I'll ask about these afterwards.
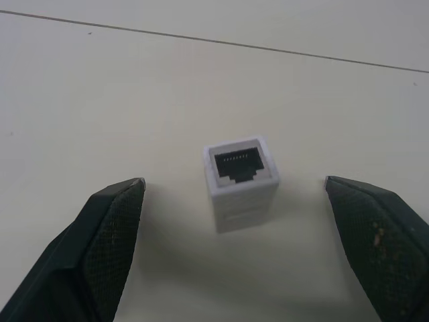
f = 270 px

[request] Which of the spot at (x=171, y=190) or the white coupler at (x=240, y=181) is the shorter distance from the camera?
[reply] white coupler at (x=240, y=181)
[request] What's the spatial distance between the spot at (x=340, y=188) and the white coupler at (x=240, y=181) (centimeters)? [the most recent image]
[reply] 3.5
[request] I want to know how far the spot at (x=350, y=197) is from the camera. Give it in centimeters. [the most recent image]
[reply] 8.4
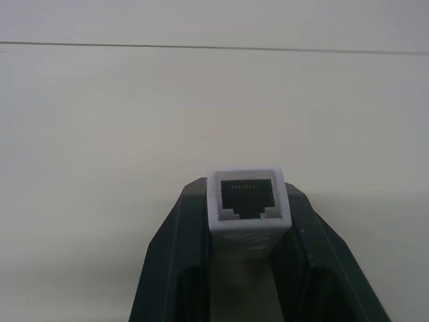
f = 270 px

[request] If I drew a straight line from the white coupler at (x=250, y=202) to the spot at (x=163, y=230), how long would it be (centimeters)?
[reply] 2.3
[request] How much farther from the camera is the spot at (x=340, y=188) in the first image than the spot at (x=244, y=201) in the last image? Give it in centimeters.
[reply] 2.2
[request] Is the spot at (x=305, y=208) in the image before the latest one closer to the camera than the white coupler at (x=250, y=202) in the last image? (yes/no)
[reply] no
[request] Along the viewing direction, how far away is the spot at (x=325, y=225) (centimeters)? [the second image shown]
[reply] 6.6
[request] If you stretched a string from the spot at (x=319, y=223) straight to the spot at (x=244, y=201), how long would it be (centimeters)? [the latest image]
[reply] 1.9
